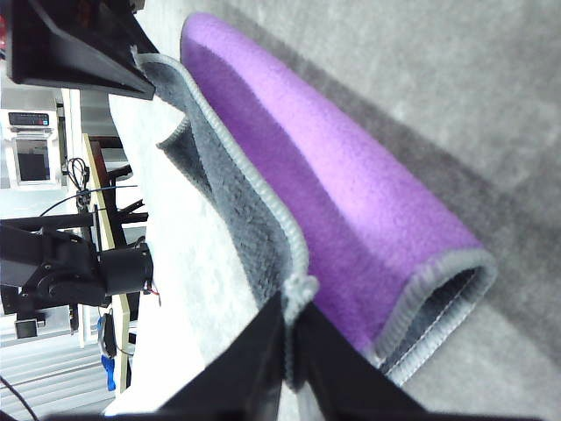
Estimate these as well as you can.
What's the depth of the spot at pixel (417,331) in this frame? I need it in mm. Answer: ~130 mm
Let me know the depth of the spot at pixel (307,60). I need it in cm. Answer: ~18.9 cm
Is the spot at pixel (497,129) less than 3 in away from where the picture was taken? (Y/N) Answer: N
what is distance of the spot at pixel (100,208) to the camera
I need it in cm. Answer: ~107.3 cm
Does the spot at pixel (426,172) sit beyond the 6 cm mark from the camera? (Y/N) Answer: Y
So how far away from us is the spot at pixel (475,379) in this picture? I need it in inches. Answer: ~4.9 in
